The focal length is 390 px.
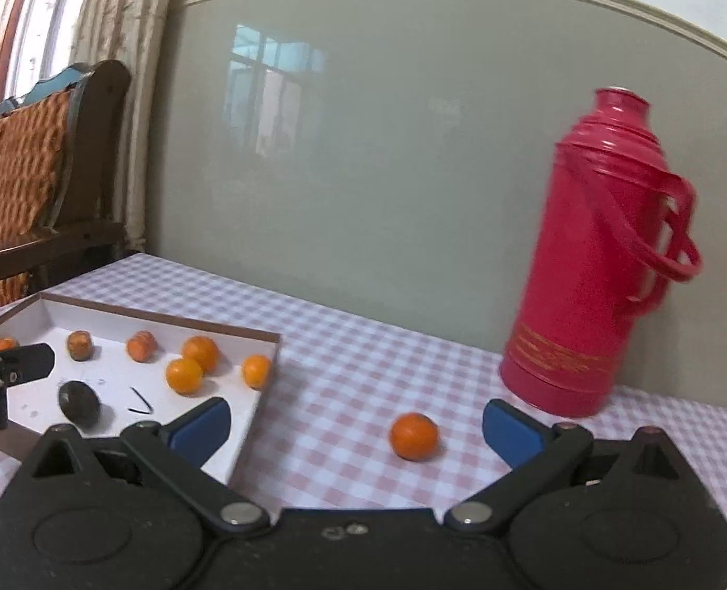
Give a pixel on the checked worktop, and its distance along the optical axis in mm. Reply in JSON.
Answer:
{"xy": [368, 352], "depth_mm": 473}

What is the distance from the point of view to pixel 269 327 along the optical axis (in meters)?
0.495

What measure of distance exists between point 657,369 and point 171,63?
1.023 m

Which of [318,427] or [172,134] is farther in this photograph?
[172,134]

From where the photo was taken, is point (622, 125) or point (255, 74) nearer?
point (622, 125)

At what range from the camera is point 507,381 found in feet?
1.441

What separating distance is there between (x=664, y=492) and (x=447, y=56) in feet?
1.840

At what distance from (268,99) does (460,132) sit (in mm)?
315

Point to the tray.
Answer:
(258, 415)

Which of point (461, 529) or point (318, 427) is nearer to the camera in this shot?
point (461, 529)

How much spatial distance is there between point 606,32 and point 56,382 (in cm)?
79.0

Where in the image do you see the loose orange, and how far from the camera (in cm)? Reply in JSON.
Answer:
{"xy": [413, 436], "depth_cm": 29.7}

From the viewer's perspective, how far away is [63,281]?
22.19 inches

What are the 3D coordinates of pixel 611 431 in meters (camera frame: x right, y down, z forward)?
(0.285, 0.153, 0.363)

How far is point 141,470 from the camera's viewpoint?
0.230 ft

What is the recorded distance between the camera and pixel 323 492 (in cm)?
26.0

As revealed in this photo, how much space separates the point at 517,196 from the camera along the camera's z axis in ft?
1.600

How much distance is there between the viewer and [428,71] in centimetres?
48.3

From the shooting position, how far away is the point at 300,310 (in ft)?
1.830

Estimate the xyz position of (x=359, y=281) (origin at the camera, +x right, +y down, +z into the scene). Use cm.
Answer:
(-0.6, -2.0, 60.2)
